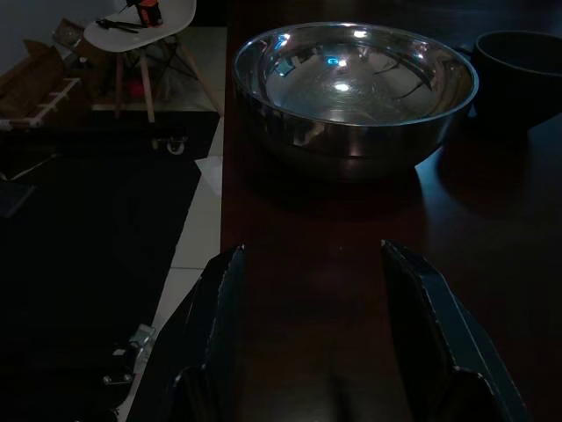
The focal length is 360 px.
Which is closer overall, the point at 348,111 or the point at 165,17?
the point at 348,111

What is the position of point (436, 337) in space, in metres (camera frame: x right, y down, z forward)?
(0.029, 0.024, 0.071)

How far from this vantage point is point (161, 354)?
0.231 feet

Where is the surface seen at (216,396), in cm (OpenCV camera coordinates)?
(-1.4, 3.6, 7.0)

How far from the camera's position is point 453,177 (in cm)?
28.0

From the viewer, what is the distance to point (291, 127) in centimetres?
21.1

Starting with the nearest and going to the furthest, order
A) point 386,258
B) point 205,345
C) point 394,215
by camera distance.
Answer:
point 205,345
point 386,258
point 394,215

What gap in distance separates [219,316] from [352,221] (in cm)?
18.1

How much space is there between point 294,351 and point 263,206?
10.6cm

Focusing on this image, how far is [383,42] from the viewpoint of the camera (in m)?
0.304

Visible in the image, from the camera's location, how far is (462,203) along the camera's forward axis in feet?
0.855

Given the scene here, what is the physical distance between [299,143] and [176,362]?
0.168 meters

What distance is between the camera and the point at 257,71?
11.11 inches

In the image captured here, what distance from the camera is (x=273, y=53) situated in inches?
11.57

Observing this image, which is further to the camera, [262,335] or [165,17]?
[165,17]

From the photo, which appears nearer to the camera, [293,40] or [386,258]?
[386,258]

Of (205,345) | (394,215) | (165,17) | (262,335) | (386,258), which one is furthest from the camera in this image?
(165,17)

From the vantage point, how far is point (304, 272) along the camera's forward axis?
0.718 feet

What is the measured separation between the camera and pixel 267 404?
16.8cm

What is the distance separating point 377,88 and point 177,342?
285 mm

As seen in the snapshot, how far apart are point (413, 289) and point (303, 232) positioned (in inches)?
6.33

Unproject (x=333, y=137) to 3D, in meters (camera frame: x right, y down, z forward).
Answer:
(0.026, -0.042, 0.206)

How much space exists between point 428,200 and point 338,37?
0.525 ft
